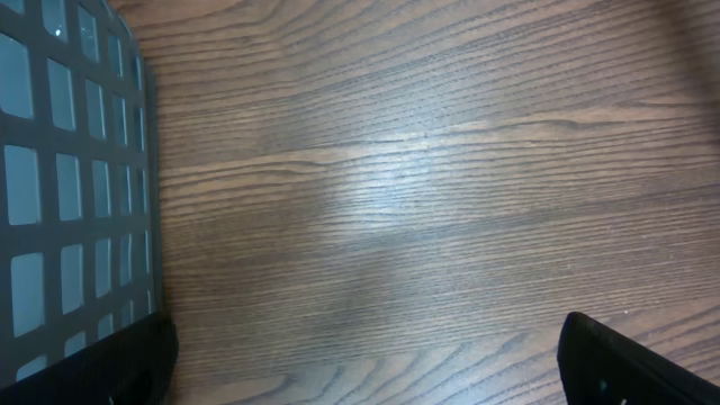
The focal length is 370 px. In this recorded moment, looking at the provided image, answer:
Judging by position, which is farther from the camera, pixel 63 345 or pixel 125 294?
pixel 125 294

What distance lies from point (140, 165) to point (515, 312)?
28.1cm

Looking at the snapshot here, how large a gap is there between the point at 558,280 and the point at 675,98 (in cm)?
17.0

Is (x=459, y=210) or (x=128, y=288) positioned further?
(x=459, y=210)

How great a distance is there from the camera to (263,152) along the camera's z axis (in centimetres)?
26.4

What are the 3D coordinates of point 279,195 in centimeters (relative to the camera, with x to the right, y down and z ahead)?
(-6.0, -0.6, 26.5)

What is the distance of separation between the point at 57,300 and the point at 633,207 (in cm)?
36.0

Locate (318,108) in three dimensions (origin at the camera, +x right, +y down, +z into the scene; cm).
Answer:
(-3.1, -6.9, 26.6)

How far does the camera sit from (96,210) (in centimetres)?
17.0

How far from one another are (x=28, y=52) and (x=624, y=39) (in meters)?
0.362

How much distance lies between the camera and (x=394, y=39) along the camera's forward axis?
0.880ft

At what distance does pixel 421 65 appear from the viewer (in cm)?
27.0

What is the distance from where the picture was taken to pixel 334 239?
0.879 feet

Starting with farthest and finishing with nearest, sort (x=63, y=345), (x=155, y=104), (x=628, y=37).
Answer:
(x=628, y=37) → (x=155, y=104) → (x=63, y=345)

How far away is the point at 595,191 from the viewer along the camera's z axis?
279mm

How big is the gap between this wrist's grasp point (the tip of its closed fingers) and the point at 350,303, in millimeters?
179

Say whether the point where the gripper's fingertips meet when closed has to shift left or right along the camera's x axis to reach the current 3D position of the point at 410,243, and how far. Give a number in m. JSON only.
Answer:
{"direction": "right", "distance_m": 0.036}

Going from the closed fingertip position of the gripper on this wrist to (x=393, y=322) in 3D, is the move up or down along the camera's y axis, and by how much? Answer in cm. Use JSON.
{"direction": "down", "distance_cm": 5.4}

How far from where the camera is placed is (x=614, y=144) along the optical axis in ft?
0.917

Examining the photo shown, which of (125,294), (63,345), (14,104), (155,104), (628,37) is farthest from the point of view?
(628,37)

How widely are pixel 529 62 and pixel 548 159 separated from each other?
0.245ft

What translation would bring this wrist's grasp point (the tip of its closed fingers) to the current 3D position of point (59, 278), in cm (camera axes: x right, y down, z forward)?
(-11.8, -0.4, 4.6)

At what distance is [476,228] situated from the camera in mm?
274

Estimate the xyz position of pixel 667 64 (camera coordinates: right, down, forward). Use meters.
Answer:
(0.237, -0.108, 0.281)

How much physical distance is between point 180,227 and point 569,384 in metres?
0.253

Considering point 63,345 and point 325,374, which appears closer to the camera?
point 63,345

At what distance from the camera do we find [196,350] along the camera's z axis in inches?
10.36
